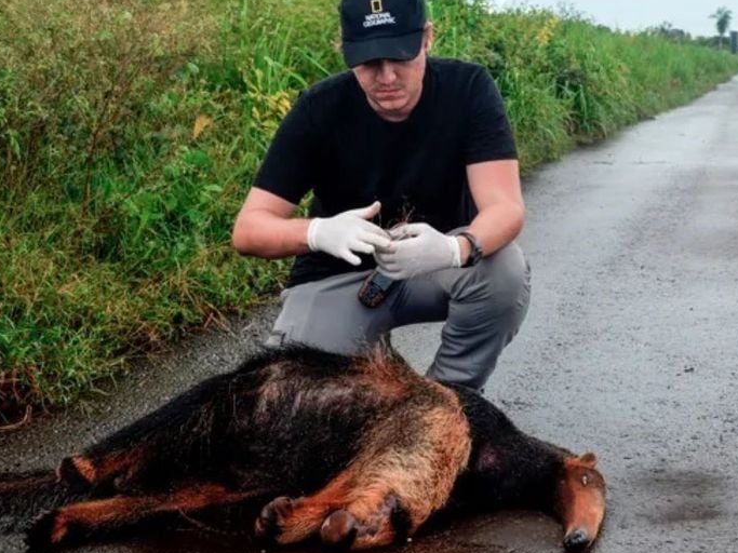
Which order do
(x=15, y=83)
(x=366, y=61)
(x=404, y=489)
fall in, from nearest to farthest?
(x=404, y=489)
(x=366, y=61)
(x=15, y=83)

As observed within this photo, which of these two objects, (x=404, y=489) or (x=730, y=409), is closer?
(x=404, y=489)

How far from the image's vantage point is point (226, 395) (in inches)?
130

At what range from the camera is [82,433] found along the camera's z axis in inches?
163

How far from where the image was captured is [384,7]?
3600 millimetres

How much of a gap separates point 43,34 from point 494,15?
8.88 metres

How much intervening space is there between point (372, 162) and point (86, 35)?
2301mm

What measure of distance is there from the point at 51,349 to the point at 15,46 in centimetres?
170

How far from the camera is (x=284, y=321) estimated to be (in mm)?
3968

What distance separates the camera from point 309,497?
3.12 metres

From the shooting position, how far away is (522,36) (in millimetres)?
14072

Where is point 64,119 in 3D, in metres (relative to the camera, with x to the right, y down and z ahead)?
(-1.43, -0.74, 5.69)

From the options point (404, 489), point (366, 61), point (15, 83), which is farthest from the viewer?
point (15, 83)

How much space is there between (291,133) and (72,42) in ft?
6.91

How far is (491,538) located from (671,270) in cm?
391

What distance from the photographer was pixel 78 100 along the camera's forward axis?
5554mm

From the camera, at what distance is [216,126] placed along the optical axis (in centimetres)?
715

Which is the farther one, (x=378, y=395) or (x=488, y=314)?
(x=488, y=314)

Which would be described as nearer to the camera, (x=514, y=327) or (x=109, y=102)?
(x=514, y=327)

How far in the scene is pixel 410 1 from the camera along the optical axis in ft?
11.9

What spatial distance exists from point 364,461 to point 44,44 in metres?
3.18

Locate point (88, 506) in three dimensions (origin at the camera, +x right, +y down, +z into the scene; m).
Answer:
(-0.72, 0.59, 3.14)

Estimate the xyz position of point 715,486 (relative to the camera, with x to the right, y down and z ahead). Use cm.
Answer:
(99, 60, 344)
